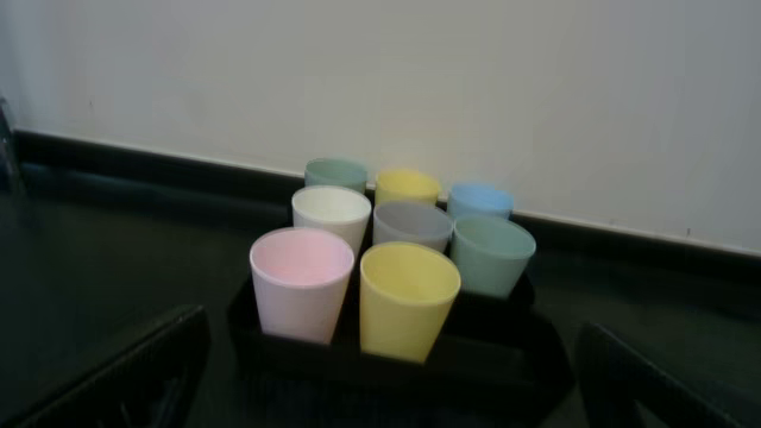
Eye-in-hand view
Would a ruler show the pink cup @ column 302, row 257 as wider than 5.1 centimeters?
yes
